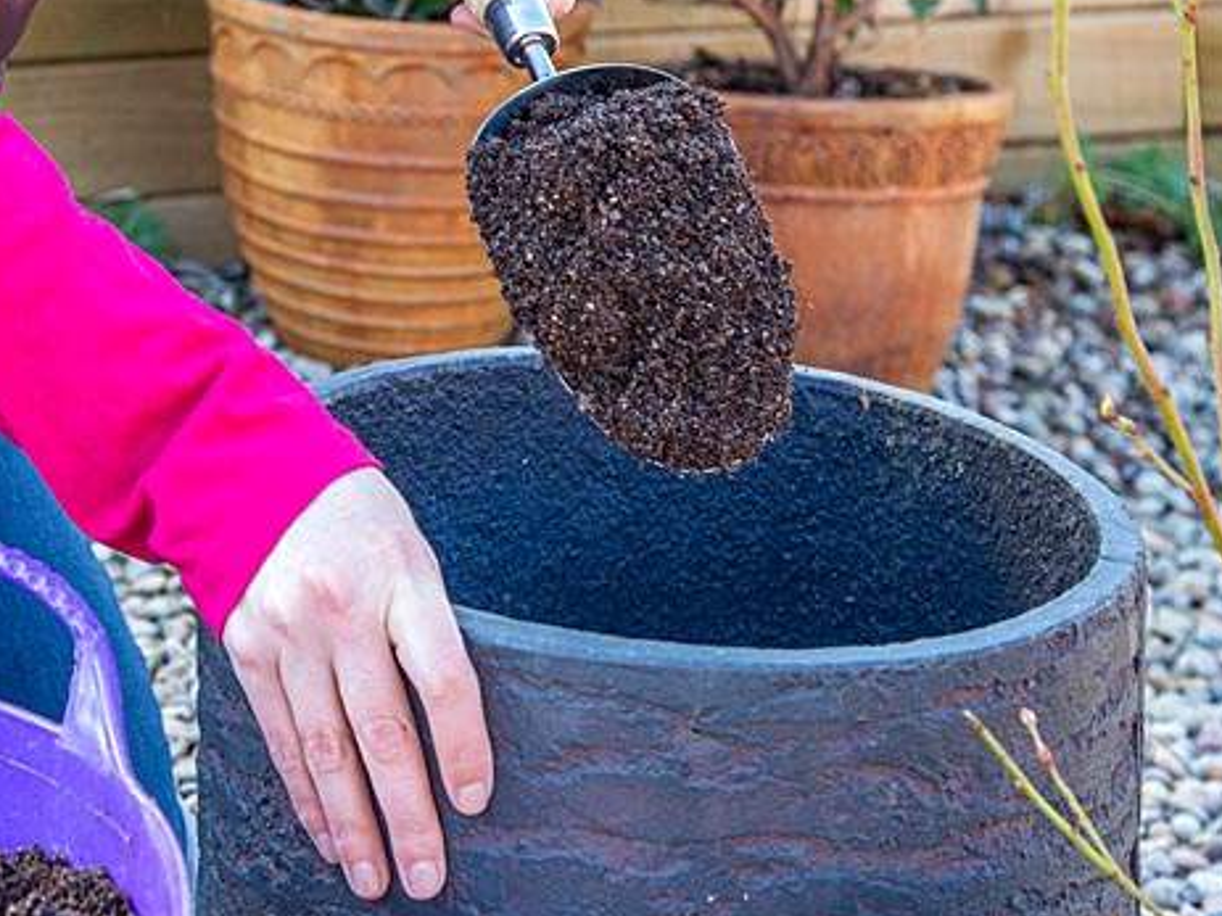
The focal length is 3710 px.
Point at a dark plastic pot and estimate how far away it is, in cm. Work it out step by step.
Location: (724, 700)
Endpoints: (201, 756), (1136, 653)
Size in pixels = sqrt((1136 - 201)^2 + (756 - 653)^2) = 941 px
True size: about 35.5 cm
Distance from the camera = focal length * true size / size in pixels = 3710 * 35.5 / 941 = 140.0 cm
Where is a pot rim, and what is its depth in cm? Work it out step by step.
Location: (835, 655)
Endpoints: (328, 402), (1136, 576)
Size in pixels = sqrt((1136 - 328)^2 + (576 - 402)^2) = 827 px
True size: about 30.5 cm
Distance from the camera = focal length * true size / size in pixels = 3710 * 30.5 / 827 = 136.8 cm
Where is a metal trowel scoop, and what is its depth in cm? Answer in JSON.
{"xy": [618, 212], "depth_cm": 155.5}
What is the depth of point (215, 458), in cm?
139.5
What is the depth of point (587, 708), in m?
1.35
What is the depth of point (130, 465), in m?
1.43
